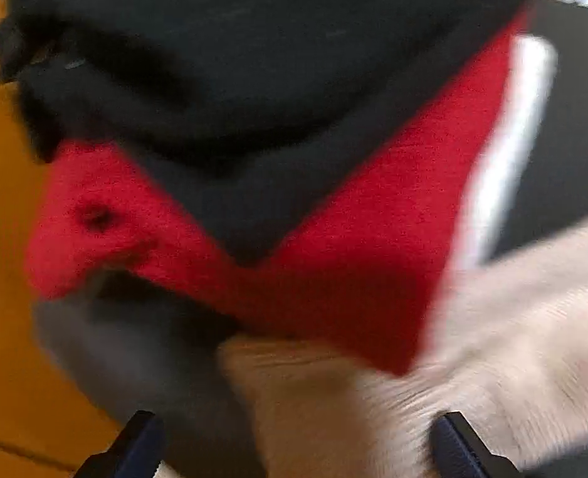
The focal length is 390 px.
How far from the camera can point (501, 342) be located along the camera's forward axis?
109mm

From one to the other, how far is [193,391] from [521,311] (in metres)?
0.138

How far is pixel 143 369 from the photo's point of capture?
6.84 inches

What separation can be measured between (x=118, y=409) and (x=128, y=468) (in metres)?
0.118

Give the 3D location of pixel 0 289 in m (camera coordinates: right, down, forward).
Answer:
(-0.348, 0.043, 0.359)

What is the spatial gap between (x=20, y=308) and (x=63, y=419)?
183mm

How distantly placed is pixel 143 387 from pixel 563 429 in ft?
0.596

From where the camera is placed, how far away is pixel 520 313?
0.372 ft

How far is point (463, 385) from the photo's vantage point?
10.5cm

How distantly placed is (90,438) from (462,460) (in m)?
0.587

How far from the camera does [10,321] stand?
1.217ft

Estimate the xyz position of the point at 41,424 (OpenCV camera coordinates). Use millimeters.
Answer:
(-357, 242, 406)

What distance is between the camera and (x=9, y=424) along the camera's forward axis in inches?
14.29

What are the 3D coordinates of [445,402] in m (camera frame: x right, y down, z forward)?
(0.047, 0.049, 0.104)

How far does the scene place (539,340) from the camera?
0.105m

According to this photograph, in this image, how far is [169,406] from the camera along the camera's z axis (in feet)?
0.528

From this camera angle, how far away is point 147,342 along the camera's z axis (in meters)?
0.177
